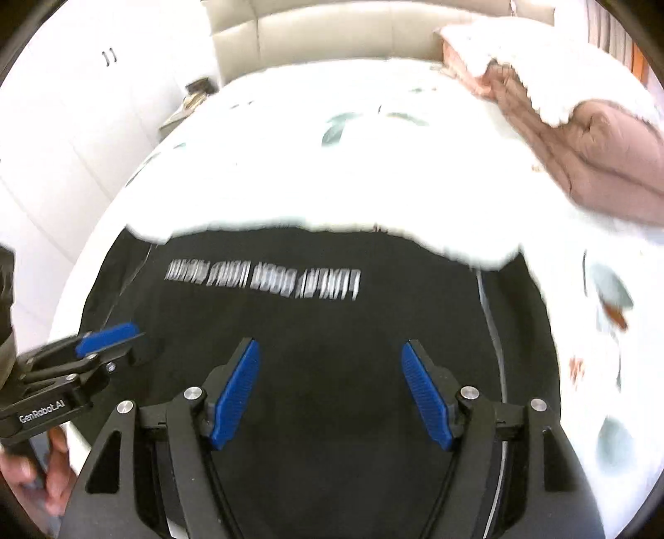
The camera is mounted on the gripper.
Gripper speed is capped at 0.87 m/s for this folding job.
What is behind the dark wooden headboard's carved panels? The headboard isn't dark carved wood; it is pale and looks padded.
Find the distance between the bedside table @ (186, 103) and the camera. approx. 108.3 cm
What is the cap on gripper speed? 0.87 m/s
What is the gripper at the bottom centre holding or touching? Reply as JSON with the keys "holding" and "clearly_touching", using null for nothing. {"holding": null, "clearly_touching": null}
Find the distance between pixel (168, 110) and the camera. approx. 117.0 cm
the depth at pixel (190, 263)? approx. 19.6 cm
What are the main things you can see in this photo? Bed, black cloth, folded quilt, pillow, white cabinets, grippers, a hand
